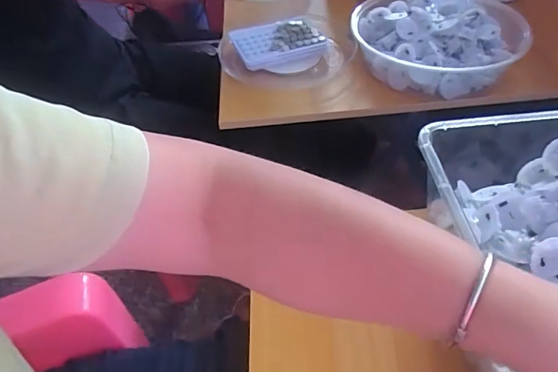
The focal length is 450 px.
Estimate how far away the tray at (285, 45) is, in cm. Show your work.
Opposite edges: (239, 57), (329, 39)
True span ≈ 13.4 cm
Apparent span = √((329 - 239)² + (57 - 39)²) = 92 px
Depth = focal length · true span / apparent span = 450 · 13.4 / 92 = 65.5 cm
